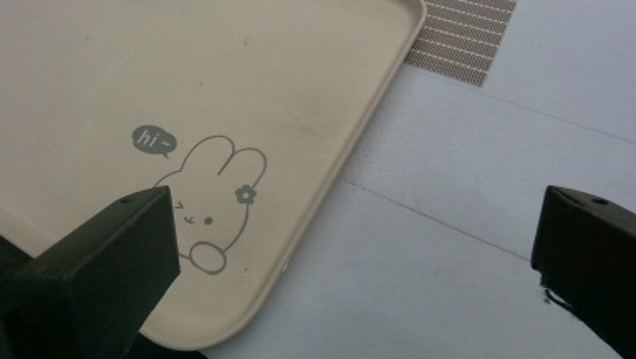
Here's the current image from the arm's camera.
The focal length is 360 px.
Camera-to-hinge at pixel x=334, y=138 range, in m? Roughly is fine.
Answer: Not in frame
Of point x=368, y=338 and point x=186, y=9, which has the smaller depth?
Answer: point x=368, y=338
Find the tray. Give the pixel, then the depth in m.
Answer: x=176, y=63, 0.25 meters
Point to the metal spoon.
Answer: Not in view
